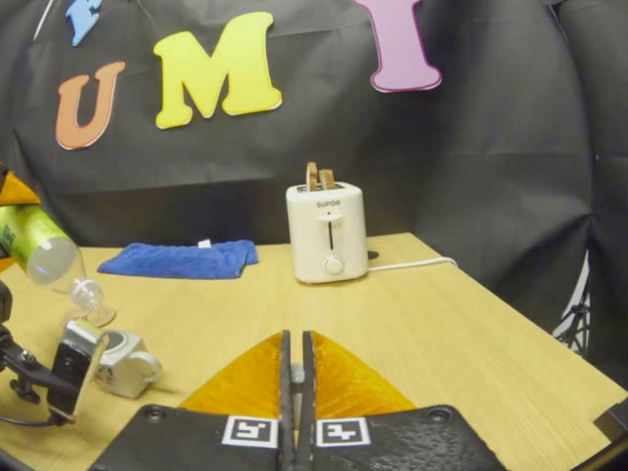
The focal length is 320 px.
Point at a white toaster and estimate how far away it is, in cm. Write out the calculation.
Location: (326, 210)
Opposite edges: (290, 235), (365, 228)
Size in pixels = sqrt((365 - 290)^2 + (235 - 228)^2) = 75 px
True size ≈ 12.2 cm
Depth = focal length * true size / size in pixels = 320 * 12.2 / 75 = 52.1 cm
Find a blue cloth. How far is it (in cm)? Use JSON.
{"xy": [144, 260], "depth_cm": 67.9}
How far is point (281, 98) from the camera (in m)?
0.718
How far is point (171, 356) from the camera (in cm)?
31.5
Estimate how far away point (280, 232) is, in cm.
80.7
